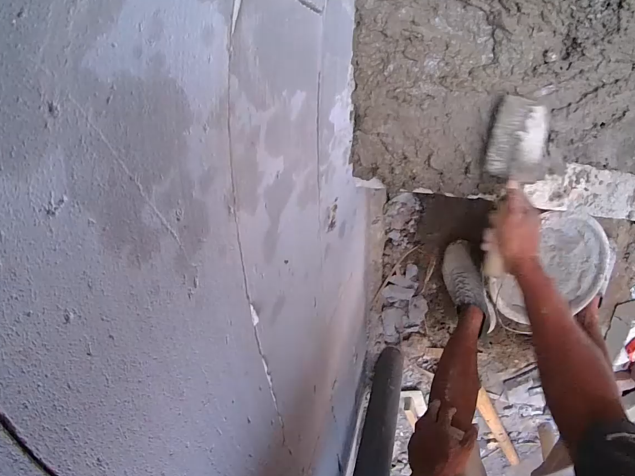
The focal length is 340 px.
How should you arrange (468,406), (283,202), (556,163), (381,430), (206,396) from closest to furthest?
(206,396) < (283,202) < (556,163) < (468,406) < (381,430)

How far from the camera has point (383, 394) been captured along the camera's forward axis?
0.841 metres

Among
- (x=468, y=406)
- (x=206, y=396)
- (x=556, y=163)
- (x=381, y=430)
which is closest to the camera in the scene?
(x=206, y=396)

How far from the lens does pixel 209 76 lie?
179 millimetres

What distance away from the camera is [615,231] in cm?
64.7

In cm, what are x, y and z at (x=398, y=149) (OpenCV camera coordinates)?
(13.2, -14.8, 54.0)

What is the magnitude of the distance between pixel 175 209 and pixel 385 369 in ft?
2.953

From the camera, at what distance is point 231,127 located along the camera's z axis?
217mm

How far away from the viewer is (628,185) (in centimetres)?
42.4

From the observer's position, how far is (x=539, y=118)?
1.390 feet

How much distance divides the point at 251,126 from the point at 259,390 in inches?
8.85

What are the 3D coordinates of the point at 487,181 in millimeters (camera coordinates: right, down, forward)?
(283, -95, 512)

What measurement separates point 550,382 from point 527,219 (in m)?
0.229

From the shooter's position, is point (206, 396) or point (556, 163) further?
point (556, 163)

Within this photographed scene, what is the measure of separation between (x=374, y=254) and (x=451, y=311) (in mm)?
280

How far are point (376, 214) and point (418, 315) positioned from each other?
343 mm

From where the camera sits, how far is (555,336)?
1.042 ft

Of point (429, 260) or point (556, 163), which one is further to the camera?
point (429, 260)

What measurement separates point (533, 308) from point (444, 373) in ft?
1.119

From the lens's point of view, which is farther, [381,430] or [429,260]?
[429,260]

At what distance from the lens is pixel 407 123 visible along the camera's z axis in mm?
521

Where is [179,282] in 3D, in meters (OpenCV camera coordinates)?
(-0.080, 0.025, 0.181)

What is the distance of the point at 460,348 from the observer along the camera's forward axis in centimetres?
68.0
